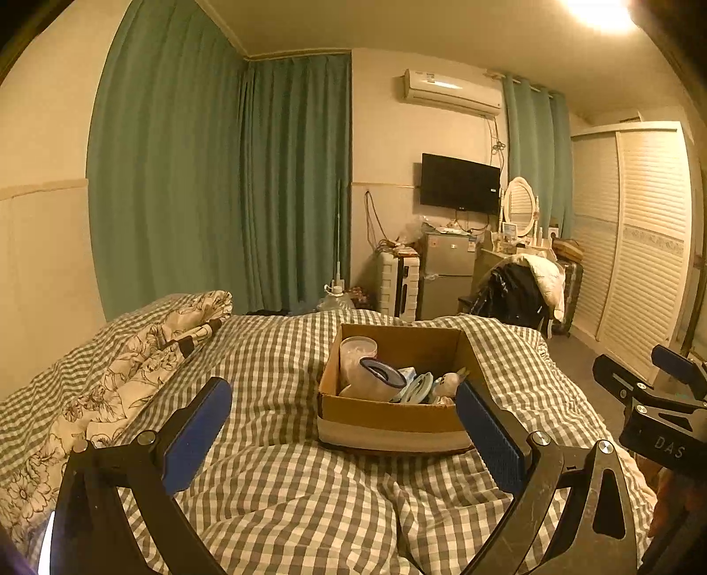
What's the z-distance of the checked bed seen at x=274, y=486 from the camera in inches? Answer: Estimated at 9.4 in.
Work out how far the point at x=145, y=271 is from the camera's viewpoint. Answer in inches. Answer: Close to 38.2 in.
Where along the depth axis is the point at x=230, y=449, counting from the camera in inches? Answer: About 13.0 in.
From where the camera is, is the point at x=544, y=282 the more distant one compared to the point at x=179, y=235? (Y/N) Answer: N
